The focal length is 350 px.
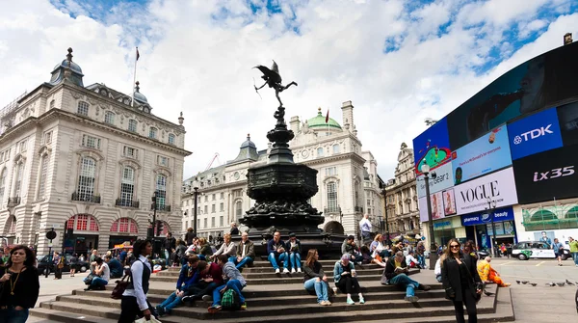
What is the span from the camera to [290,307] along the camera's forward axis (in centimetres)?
711

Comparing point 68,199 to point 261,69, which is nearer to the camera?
point 261,69

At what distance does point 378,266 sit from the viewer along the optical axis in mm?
10953

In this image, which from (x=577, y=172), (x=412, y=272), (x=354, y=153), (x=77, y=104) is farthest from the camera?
(x=354, y=153)

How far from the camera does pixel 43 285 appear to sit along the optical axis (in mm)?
16062

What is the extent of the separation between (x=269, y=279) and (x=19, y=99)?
5201cm

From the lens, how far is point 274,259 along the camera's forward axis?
9375 mm

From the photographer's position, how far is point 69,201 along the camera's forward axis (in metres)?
35.8

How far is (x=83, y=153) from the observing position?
124 feet

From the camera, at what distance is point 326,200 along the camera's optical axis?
5747cm

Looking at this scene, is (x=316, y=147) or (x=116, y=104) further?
(x=316, y=147)

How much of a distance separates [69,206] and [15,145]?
12.7 m

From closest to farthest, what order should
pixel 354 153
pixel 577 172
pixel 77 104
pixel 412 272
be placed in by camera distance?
pixel 412 272 → pixel 577 172 → pixel 77 104 → pixel 354 153

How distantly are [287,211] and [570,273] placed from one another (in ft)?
48.2

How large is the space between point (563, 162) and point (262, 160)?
48.3 m

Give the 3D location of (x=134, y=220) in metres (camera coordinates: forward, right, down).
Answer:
(41.47, -18.28, 6.95)

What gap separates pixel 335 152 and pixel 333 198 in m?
7.42

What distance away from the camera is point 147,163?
44.5m

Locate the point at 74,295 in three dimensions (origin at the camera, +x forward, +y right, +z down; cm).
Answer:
(982, -600, 375)

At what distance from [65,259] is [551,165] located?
41.8 metres

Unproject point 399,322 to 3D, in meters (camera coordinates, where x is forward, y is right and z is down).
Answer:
(6.84, 2.15, 3.14)

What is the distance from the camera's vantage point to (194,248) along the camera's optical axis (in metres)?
12.1

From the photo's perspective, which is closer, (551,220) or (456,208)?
(551,220)
